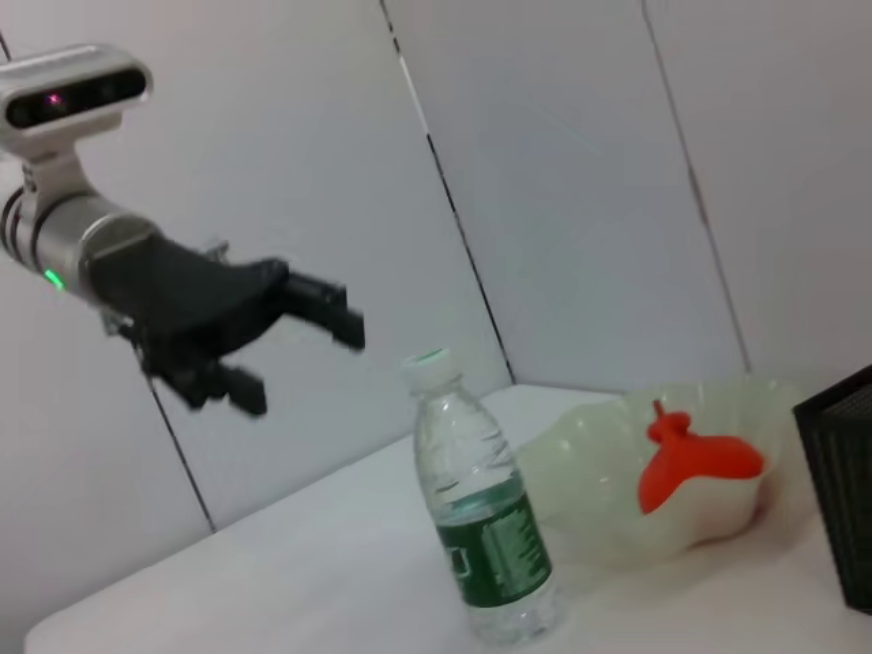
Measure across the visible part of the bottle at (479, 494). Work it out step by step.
True span ≈ 5.9 cm
Endpoints: (429, 512), (522, 480)
Apparent span = sqrt((522 - 429)^2 + (512 - 480)^2) = 98 px
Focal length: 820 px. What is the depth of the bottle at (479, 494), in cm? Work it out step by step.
Distance = focal length * true span / apparent span = 820 * 5.9 / 98 = 49.4 cm
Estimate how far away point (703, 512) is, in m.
0.491
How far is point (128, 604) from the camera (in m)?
0.784
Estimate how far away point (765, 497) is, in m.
0.532
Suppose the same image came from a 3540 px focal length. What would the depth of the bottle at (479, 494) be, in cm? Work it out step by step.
Distance = focal length * true span / apparent span = 3540 * 5.9 / 98 = 213.1 cm
